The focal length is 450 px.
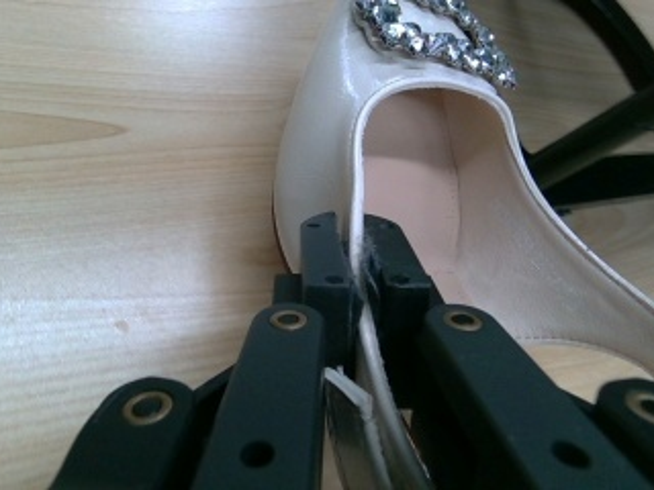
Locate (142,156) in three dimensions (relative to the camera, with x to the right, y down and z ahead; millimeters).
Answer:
(-67, -32, 156)

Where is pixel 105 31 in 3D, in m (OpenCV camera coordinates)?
(-0.086, -0.083, 0.166)

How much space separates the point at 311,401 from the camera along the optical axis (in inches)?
2.25

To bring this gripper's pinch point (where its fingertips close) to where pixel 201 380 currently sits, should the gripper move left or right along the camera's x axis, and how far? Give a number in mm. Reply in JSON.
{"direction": "left", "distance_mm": 44}

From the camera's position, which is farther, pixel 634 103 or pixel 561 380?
pixel 561 380

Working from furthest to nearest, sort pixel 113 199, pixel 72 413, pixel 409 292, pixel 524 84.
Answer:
1. pixel 524 84
2. pixel 113 199
3. pixel 72 413
4. pixel 409 292

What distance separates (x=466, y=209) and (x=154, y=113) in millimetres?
125

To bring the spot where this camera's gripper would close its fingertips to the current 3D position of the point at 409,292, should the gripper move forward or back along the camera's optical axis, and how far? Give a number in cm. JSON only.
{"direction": "back", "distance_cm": 3.1}

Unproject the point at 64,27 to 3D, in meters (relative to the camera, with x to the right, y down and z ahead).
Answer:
(-0.098, -0.081, 0.159)

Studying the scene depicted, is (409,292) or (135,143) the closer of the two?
(409,292)

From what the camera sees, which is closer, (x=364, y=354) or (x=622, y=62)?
(x=364, y=354)

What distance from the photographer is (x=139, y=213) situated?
14.9cm

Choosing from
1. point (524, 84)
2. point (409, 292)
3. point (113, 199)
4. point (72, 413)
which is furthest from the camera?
point (524, 84)

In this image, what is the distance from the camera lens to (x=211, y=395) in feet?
0.223

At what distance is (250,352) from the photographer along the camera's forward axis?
0.066 metres

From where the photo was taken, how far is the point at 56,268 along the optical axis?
130 millimetres

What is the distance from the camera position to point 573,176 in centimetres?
26.0

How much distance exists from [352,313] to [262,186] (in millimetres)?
103

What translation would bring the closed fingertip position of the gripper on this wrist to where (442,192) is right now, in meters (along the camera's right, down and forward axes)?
(0.041, -0.022, 0.063)

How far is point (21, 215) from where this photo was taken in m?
0.131

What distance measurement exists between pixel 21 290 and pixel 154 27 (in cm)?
11.7

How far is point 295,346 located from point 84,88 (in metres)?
0.139

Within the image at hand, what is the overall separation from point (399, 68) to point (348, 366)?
0.284 ft

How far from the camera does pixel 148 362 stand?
0.134 m

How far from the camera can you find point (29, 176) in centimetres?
13.6

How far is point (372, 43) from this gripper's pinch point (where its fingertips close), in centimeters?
6.3

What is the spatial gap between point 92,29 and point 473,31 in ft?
0.458
